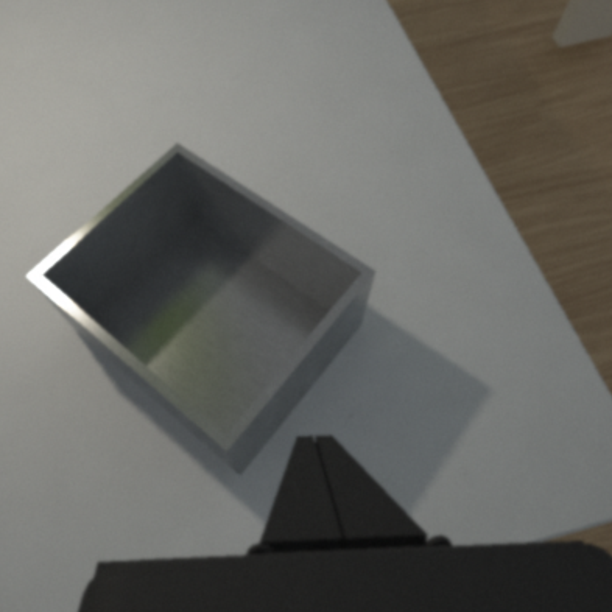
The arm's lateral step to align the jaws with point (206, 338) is two inches left.
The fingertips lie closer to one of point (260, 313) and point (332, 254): point (332, 254).
